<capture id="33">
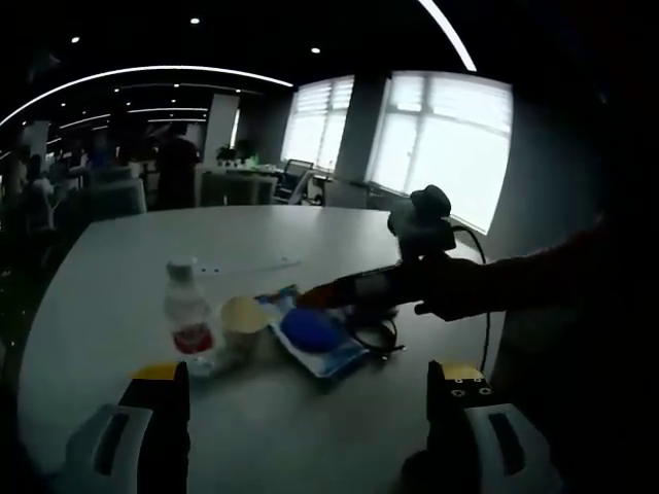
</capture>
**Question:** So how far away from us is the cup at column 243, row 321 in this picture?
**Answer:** about 28 cm

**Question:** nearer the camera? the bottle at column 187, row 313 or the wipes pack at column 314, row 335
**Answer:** the bottle

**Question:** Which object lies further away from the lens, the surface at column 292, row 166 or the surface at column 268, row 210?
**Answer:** the surface at column 292, row 166

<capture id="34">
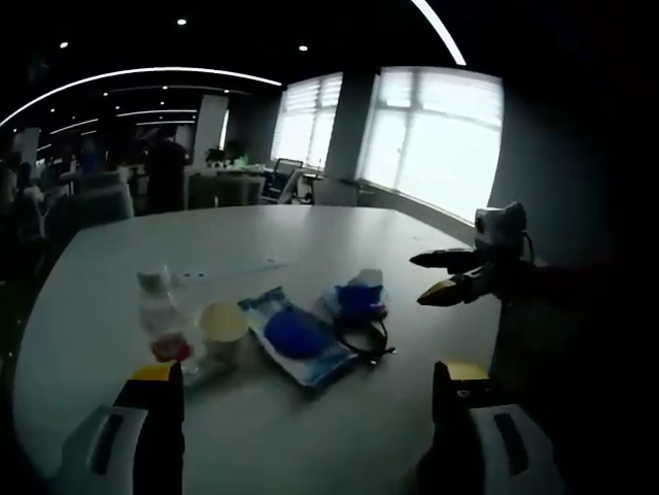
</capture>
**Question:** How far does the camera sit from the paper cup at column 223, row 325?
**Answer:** about 26 cm

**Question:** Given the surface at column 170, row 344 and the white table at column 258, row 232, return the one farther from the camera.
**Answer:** the white table at column 258, row 232

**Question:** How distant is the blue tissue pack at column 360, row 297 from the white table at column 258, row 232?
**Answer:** about 48 cm

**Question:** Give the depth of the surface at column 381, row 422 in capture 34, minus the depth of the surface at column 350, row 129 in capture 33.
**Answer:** -275 cm

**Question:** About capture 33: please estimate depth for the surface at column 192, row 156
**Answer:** about 204 cm

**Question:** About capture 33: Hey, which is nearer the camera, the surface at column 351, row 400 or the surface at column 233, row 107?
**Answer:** the surface at column 351, row 400

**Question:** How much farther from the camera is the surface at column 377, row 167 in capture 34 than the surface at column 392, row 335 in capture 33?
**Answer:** 239 cm

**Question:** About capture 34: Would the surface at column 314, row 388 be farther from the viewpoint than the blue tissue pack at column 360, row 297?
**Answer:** no

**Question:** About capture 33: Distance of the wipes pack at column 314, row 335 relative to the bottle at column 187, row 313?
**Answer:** about 23 cm

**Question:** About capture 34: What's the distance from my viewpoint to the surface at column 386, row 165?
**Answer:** about 267 cm

